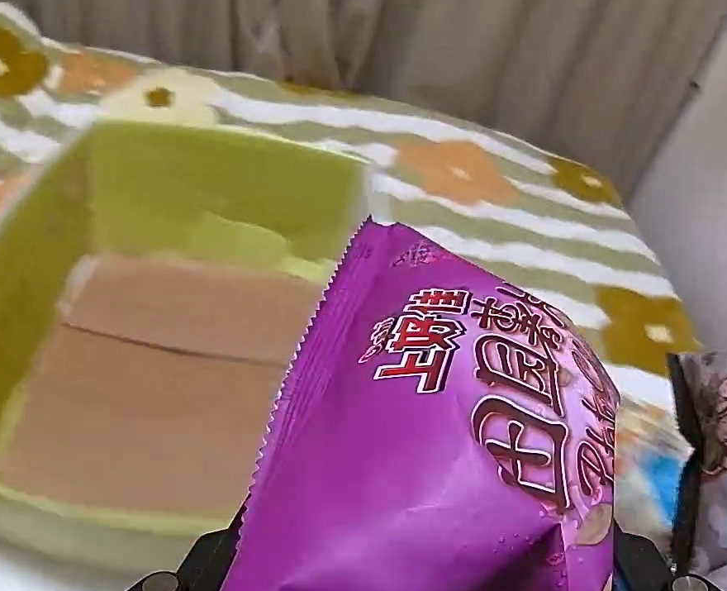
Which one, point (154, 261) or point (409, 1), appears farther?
point (409, 1)

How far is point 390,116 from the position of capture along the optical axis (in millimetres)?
1201

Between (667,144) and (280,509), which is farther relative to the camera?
(667,144)

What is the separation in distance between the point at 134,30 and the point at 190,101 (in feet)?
1.702

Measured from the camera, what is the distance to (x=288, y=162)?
0.417 m

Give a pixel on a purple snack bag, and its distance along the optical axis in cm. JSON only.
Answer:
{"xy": [427, 464], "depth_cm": 6.8}

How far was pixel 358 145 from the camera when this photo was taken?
1088mm

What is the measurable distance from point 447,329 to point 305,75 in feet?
4.533

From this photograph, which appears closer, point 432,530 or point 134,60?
point 432,530

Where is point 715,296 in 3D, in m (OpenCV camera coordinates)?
(0.838, -0.023, 1.021)

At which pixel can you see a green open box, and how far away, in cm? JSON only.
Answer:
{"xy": [40, 314], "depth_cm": 31.9}

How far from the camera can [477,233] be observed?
0.964 metres

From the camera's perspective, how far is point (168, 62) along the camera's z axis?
1337 millimetres

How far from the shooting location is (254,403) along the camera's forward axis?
36.9 cm

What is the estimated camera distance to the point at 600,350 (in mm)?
802

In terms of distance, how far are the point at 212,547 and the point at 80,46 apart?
4.837 feet

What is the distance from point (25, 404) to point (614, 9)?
1.554 metres

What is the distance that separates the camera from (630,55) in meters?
1.225

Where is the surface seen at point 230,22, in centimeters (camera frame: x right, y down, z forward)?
(-38.1, -75.3, 122.9)
